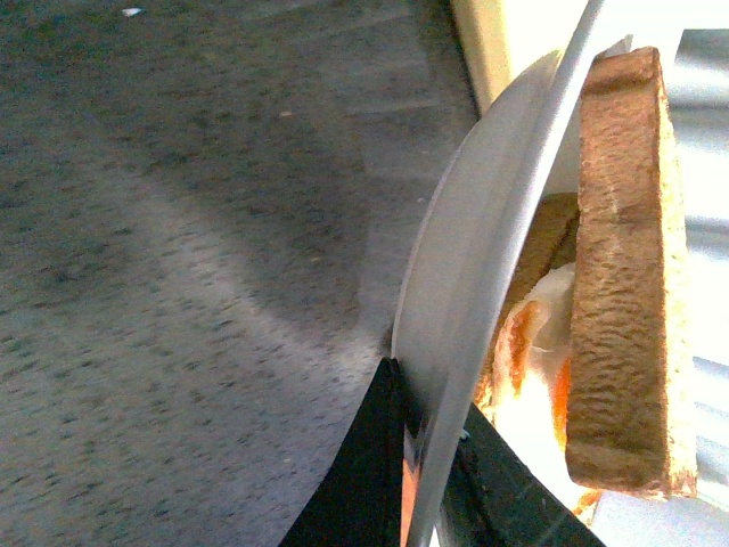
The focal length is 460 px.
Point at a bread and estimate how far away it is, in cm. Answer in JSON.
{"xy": [631, 441], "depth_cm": 9.0}
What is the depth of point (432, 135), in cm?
25.4
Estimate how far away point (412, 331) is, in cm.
8.9
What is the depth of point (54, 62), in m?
0.105
